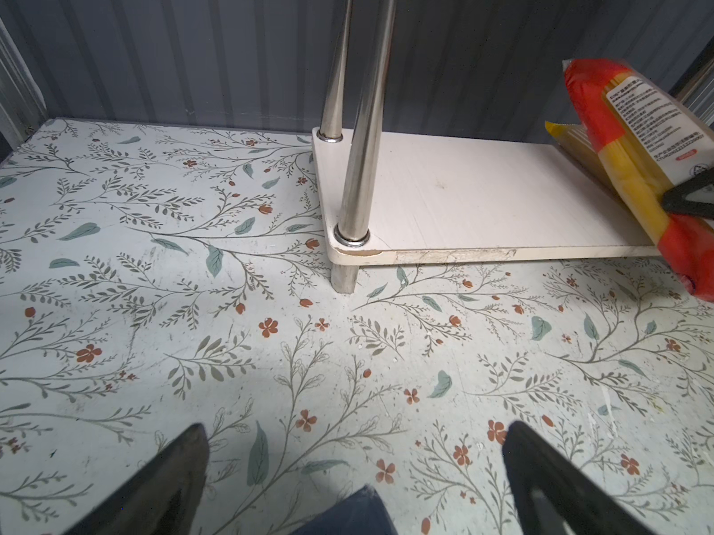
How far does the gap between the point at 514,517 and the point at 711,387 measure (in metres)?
0.26

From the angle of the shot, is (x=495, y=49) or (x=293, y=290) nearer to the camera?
(x=293, y=290)

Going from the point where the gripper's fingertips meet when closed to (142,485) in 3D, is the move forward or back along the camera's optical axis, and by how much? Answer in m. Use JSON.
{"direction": "back", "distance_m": 0.026}

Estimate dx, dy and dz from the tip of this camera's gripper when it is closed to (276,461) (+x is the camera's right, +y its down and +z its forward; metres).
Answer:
(-0.052, 0.068, 0.102)

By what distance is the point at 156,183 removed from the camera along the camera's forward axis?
353 mm

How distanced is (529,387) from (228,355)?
251mm

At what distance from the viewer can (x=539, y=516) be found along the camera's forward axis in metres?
0.08

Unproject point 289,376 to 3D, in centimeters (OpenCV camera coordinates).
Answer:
(-5.2, 7.9, 23.3)

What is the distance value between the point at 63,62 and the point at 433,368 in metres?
0.59

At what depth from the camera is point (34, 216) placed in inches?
11.53

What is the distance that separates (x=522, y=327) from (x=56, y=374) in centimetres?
38.6

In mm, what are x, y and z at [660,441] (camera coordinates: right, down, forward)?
(248, 133, 245)

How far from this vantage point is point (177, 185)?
35.6cm

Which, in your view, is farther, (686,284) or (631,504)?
(686,284)

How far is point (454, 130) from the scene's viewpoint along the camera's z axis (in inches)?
22.71

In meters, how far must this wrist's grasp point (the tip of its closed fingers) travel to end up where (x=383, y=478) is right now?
0.13

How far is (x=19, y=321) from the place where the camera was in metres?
0.23

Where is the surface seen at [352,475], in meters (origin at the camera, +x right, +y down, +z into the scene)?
(-0.003, 0.128, 0.197)

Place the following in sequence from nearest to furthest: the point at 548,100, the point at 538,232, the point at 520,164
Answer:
the point at 538,232 → the point at 520,164 → the point at 548,100

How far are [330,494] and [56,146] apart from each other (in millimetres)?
479

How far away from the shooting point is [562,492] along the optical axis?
0.07 meters

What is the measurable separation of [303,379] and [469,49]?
0.53 meters

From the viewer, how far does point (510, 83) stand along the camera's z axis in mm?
531

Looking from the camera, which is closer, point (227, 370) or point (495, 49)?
point (227, 370)

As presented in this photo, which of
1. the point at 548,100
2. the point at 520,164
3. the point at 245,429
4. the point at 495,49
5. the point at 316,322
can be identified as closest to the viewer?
the point at 245,429

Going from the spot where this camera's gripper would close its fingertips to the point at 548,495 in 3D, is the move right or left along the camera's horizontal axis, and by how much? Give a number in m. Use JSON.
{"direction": "right", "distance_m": 0.049}

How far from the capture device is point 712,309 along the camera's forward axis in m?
0.36
